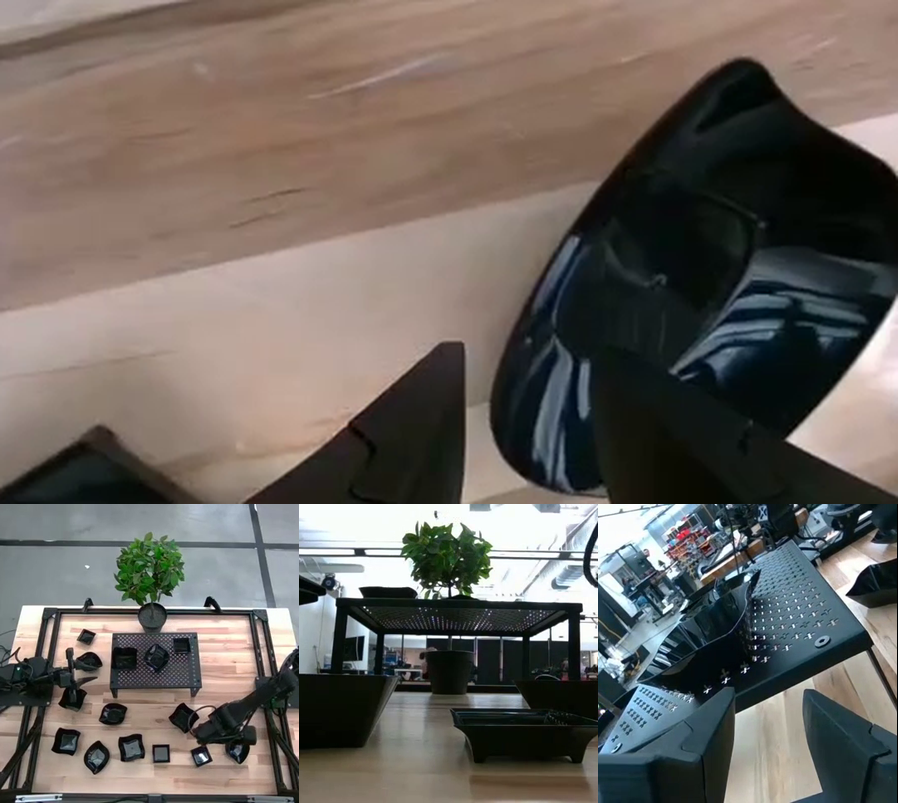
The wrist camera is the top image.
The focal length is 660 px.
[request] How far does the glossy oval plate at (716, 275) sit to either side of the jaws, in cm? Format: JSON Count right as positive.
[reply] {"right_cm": 4.2}
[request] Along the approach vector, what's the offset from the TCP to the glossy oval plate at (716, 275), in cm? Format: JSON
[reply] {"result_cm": 3.5}
